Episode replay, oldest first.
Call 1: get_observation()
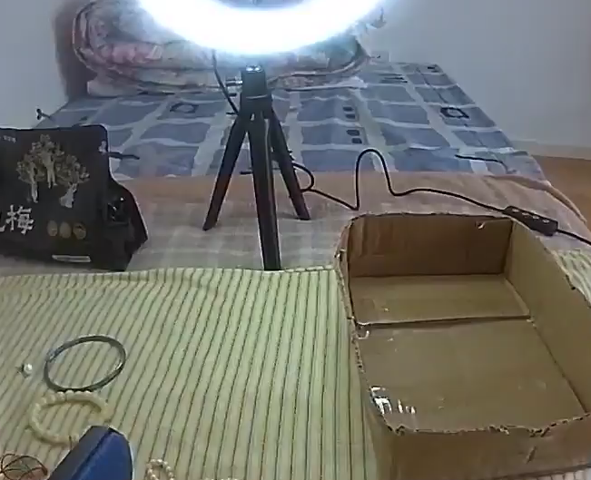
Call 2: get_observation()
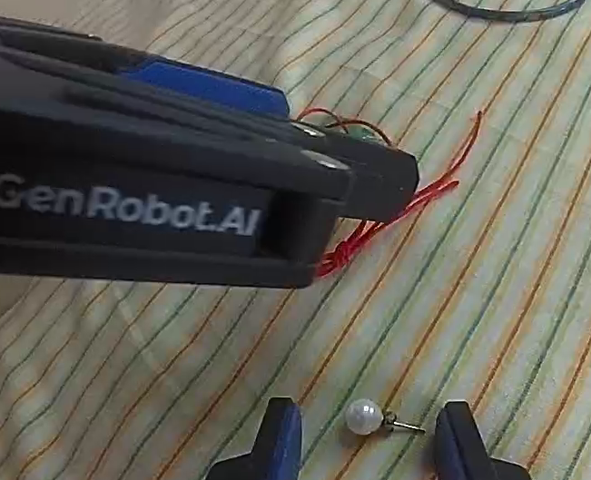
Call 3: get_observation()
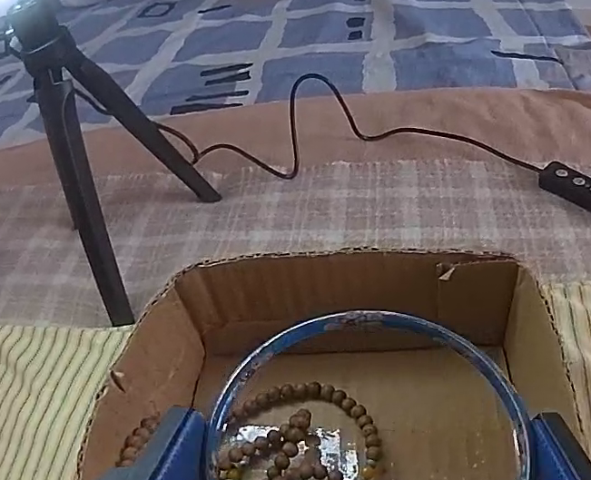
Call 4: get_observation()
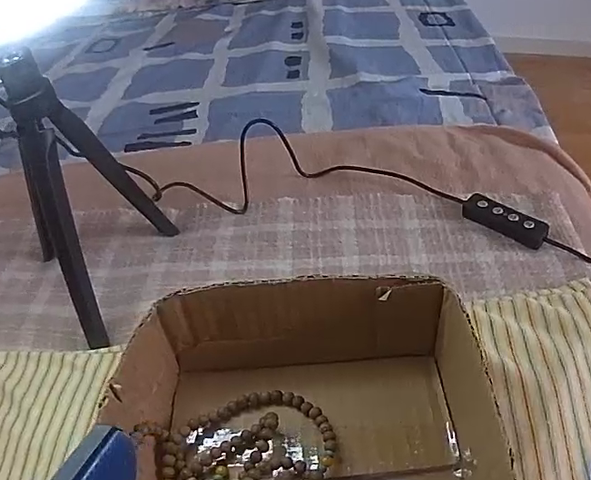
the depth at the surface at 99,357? 35.3 cm
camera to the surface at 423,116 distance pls 58.8 cm
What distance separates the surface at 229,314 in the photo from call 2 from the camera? 15.1 cm
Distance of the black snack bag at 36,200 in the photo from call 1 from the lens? 55.0 cm
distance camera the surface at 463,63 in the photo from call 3 54.8 cm
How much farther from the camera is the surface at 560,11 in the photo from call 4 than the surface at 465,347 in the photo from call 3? 131.0 cm
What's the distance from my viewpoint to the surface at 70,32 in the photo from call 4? 103.6 cm
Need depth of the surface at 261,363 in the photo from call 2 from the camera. 14.0 cm
